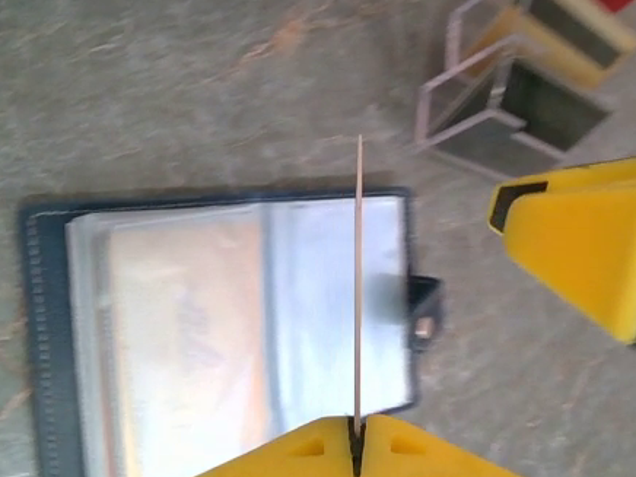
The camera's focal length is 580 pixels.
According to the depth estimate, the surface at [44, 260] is 0.18 m from the camera.
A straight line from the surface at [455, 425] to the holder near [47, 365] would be 0.22 m long.
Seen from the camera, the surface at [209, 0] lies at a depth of 0.21 m.
